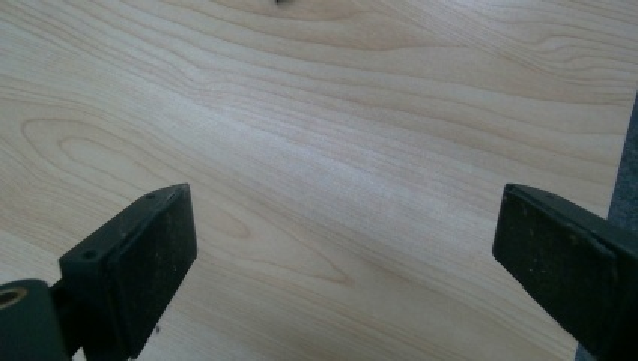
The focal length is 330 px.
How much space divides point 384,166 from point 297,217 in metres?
0.048

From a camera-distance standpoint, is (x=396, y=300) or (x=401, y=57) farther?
(x=401, y=57)

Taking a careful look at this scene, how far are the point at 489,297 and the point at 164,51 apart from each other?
19.8 cm

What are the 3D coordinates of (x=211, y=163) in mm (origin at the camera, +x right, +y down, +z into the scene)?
(-51, -8, 156)

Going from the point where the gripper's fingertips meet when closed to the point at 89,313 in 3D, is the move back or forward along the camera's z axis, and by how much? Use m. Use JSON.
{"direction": "back", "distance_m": 0.053}

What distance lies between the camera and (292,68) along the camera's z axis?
16.8 cm

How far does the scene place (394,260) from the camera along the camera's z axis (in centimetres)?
14.7

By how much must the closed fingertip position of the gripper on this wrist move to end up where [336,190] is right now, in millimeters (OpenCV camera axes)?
(0, -2, 42)

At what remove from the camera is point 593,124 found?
16.3 centimetres

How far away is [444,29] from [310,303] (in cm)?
15.6

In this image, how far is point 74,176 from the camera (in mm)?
154

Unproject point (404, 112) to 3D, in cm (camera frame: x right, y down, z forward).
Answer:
(4.3, -3.4, 16.4)

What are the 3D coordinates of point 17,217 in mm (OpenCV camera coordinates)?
(-139, 17, 150)

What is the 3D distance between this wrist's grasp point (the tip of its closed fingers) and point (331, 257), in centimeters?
4.5

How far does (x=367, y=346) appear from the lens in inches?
5.48

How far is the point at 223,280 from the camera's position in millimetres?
145

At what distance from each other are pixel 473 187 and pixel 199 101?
0.140 metres

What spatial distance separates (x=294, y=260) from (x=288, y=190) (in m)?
0.033

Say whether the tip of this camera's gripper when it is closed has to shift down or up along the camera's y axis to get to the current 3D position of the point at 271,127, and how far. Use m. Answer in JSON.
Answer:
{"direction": "up", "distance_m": 0.033}

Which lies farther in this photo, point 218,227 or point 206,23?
point 206,23

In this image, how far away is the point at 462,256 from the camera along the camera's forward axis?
148 millimetres

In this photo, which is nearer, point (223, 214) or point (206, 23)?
point (223, 214)

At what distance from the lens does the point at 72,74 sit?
16.7cm

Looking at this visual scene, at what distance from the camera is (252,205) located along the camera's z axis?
152 millimetres

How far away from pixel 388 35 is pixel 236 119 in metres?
0.092
